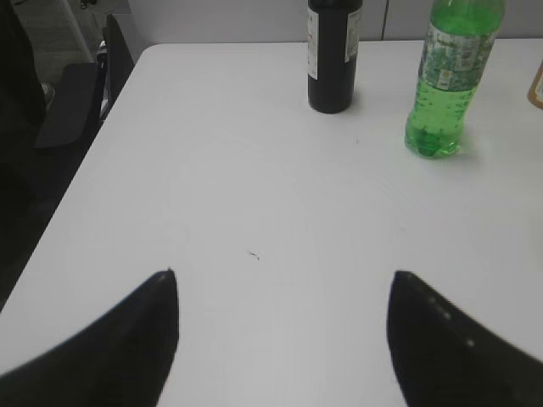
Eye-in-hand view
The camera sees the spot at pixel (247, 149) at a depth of 48.2 centimeters.
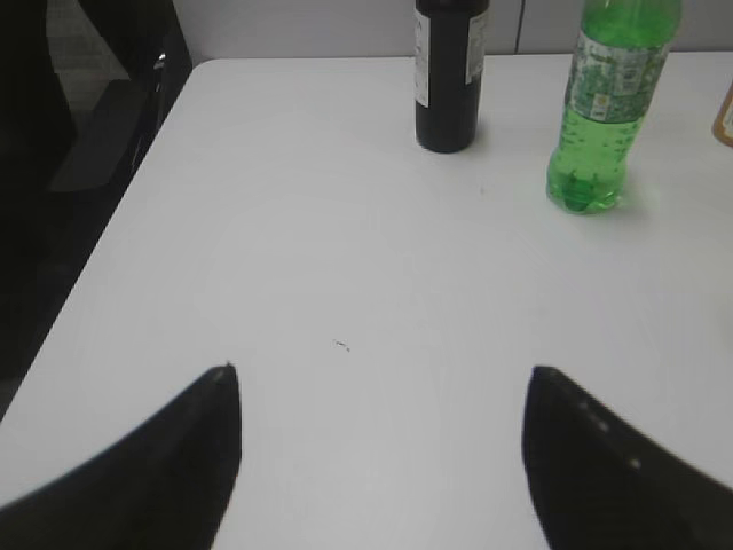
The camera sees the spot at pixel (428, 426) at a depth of 34.4 centimeters.
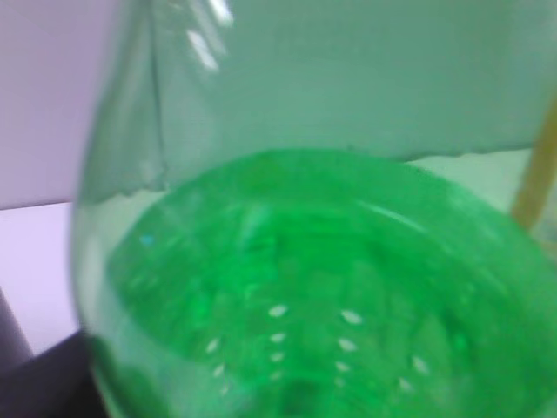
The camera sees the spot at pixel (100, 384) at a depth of 7.9 centimeters.
